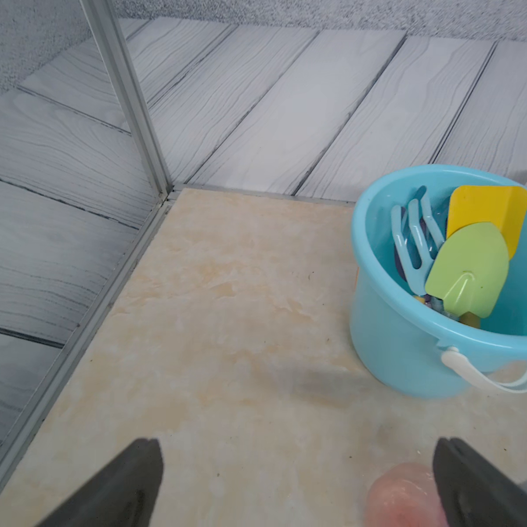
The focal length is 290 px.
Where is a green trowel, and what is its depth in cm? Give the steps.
Pixel: (467, 277)
Endpoints: (438, 253), (504, 282)
Size in pixels = sqrt((504 - 438)^2 + (282 - 253)^2) = 72 px
True size: about 7.0 cm
Depth = focal length * true size / size in pixels = 290 * 7.0 / 72 = 28.2 cm
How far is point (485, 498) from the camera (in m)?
0.068
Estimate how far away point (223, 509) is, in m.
0.280
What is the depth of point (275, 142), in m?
0.536
